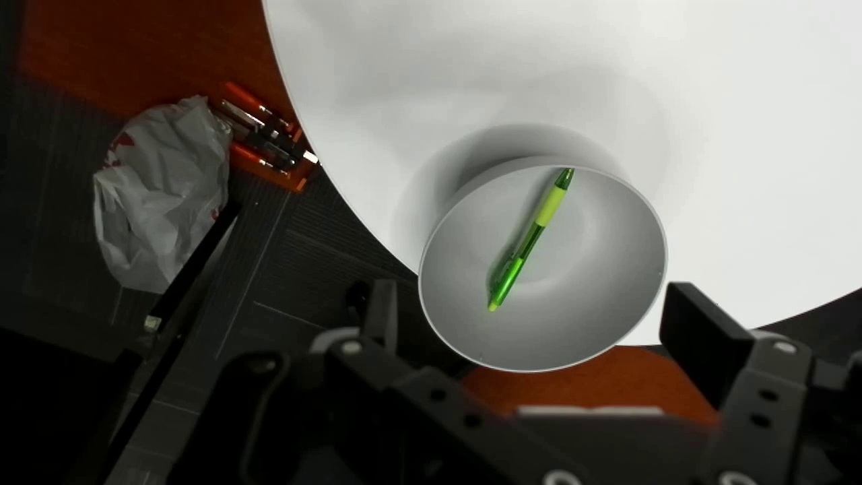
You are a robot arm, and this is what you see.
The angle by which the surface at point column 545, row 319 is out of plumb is 30°.
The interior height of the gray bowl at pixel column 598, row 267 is 6.0cm.
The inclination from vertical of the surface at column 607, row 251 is 36°.
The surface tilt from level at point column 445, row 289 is 63°.
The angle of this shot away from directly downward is 29°.
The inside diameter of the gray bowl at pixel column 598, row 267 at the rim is 15.1cm.
